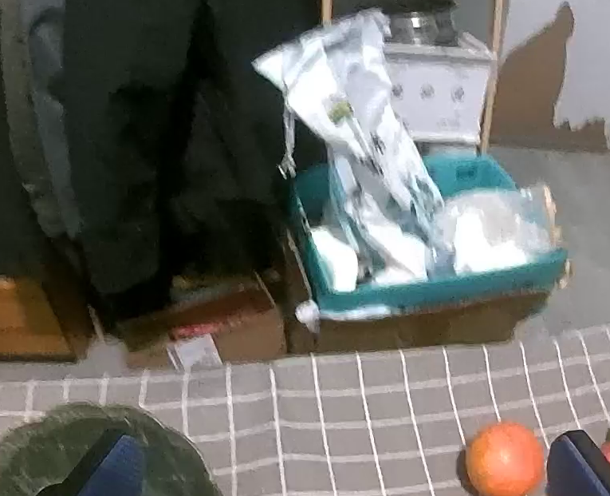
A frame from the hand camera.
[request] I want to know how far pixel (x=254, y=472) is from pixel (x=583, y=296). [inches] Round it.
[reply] Close to 40 inches.
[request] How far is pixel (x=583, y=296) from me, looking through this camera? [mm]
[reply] Approximately 1075 millimetres.
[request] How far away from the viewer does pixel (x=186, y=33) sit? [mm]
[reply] It's about 521 millimetres away.
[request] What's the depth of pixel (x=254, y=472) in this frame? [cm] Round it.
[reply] Approximately 36 centimetres.
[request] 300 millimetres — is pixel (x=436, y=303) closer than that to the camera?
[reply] no
